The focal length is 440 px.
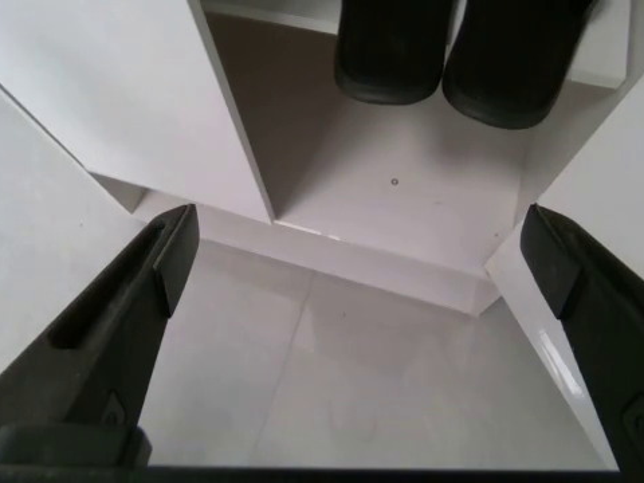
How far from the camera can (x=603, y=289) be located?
91mm

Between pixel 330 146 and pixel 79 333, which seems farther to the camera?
pixel 330 146

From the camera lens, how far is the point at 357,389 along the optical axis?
22.37 inches

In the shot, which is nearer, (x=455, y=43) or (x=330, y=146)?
(x=455, y=43)

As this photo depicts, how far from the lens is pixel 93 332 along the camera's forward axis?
8.2cm

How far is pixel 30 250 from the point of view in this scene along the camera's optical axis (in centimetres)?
67.8

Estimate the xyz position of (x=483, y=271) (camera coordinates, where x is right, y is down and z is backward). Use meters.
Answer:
(0.168, 0.031, -0.454)

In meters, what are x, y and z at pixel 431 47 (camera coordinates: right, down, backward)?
(0.071, -0.127, -0.284)

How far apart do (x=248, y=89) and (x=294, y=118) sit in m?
0.078

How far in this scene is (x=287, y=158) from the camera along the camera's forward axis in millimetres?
526

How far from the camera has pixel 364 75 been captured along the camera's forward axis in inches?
11.14

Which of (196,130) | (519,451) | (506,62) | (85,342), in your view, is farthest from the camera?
(519,451)

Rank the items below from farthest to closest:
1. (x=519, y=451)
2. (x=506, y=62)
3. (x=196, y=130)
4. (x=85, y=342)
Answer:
(x=519, y=451) > (x=196, y=130) > (x=506, y=62) > (x=85, y=342)

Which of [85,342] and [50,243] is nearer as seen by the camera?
[85,342]

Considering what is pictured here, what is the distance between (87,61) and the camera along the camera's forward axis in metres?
0.339

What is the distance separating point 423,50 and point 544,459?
49.7 centimetres

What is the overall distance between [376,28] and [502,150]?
10.67 inches

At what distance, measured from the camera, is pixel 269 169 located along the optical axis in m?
0.524

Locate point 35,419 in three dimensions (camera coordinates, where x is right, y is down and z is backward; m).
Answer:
(-0.042, 0.026, -0.065)

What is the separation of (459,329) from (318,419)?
0.721ft

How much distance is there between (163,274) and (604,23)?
331mm

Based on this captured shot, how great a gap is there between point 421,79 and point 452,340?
1.312ft

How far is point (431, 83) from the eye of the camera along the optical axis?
278 millimetres
